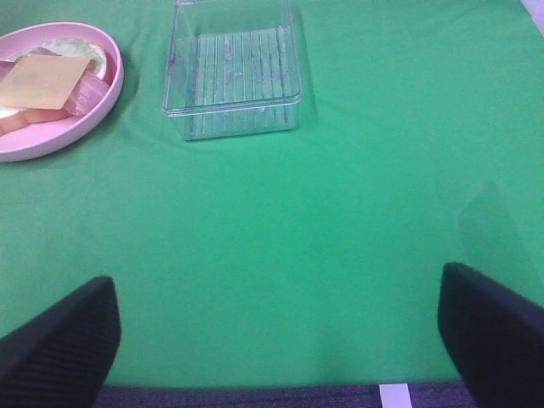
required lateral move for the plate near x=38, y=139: left
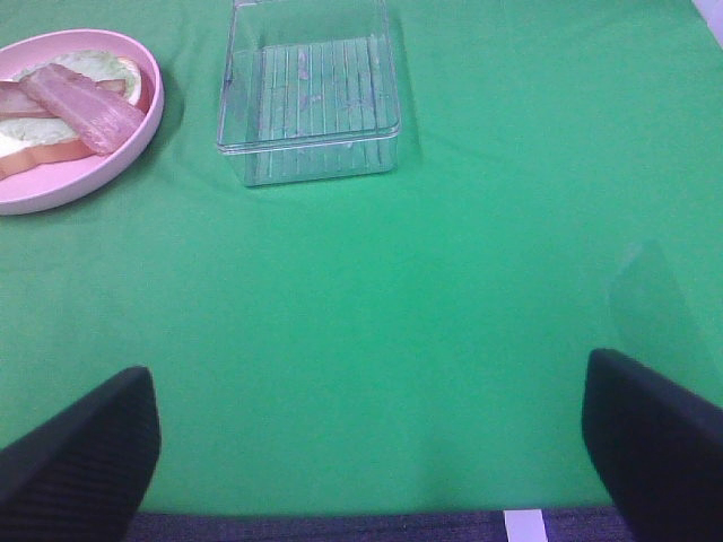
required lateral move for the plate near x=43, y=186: left
